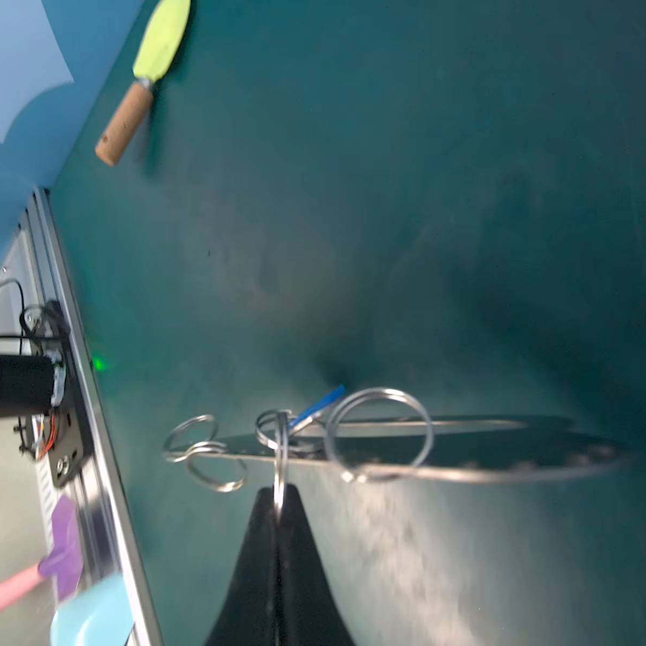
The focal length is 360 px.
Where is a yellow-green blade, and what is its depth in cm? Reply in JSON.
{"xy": [167, 23], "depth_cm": 37.7}
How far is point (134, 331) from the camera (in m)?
0.34
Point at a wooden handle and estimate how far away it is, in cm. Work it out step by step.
Location: (135, 106)
Opposite edges: (102, 160), (146, 86)
Apparent span = √((146 − 102)² + (160 − 86)²) = 86 px
Real span ≈ 8.4 cm
Depth = focal length × real span / apparent span = 360 × 8.4 / 86 = 35.2 cm
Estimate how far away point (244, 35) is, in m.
0.31
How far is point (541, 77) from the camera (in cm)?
16.7
